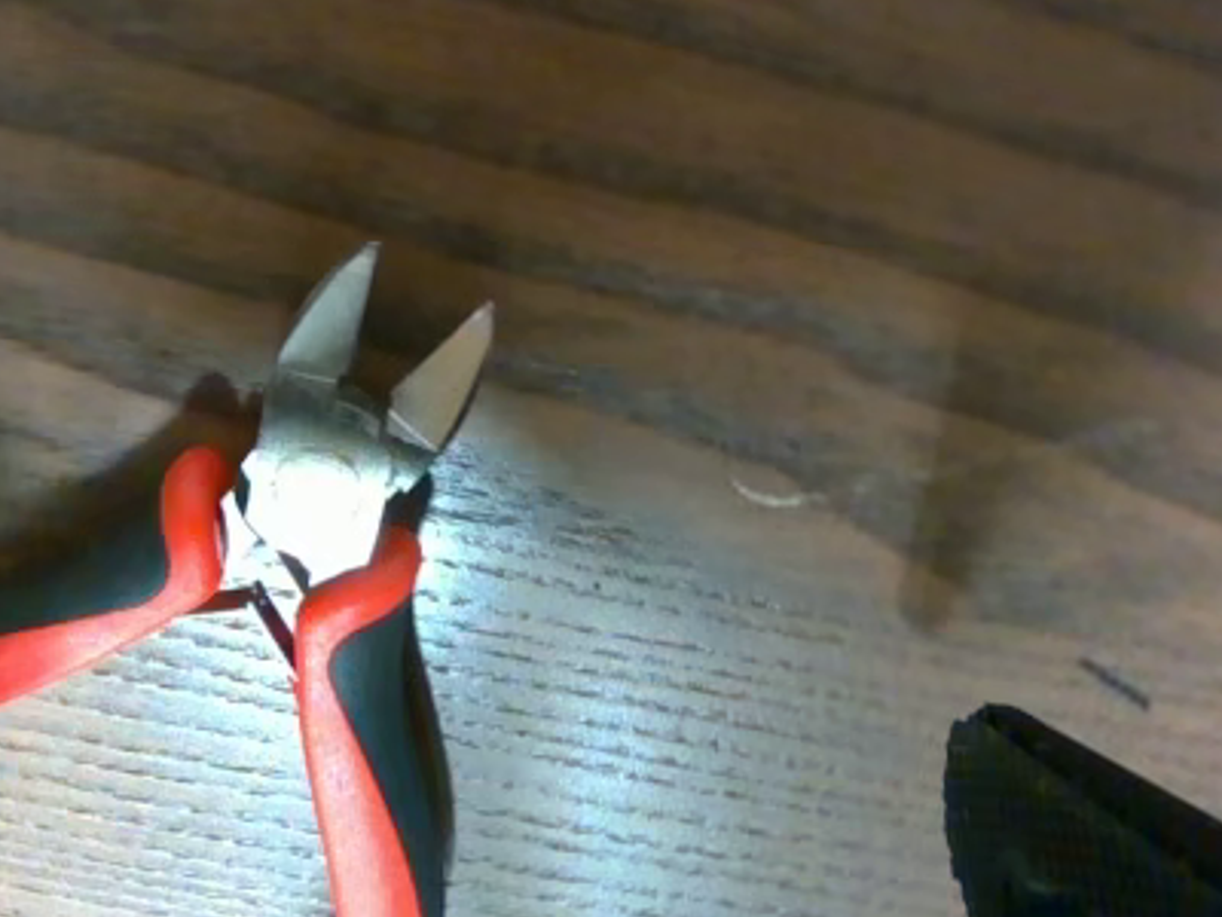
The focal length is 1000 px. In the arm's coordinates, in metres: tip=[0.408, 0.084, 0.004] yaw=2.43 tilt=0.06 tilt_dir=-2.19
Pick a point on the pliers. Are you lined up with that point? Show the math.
Pliers: pixel (264, 521)
Spot straight below the gripper: (455, 658)
Gap right in the picture: about -0.018 m
Gap up in the picture: about 0.022 m
Picture right, in the arm's axes = (cos(yaw), sin(yaw)) = (cos(2.43), sin(2.43)) = (-0.757, 0.653)
Picture up, in the arm's axes = (-sin(yaw), cos(yaw)) = (-0.653, -0.757)
Move = gap right * picture right + gap up * picture up = -0.018 * (-0.757, 0.653) + 0.022 * (-0.653, -0.757) = (-0.001, -0.028) m
New position = tip + move = (0.408, 0.084) + (-0.001, -0.028) = (0.407, 0.056) m
Length of the move = sqrt((-0.001)^2 + (-0.028)^2) = 0.028 m
Lined up (within 0.02 m)? 0.028 >= 0.02, so no
